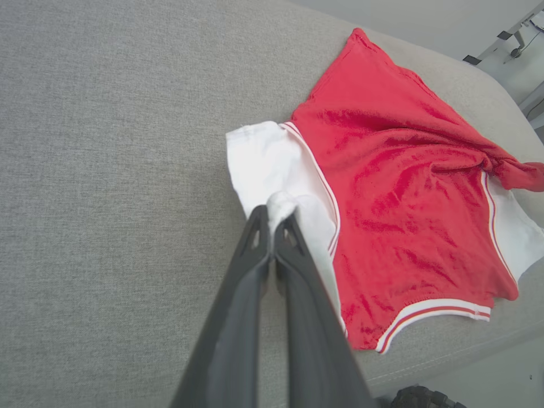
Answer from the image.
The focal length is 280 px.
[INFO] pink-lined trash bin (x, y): not in view
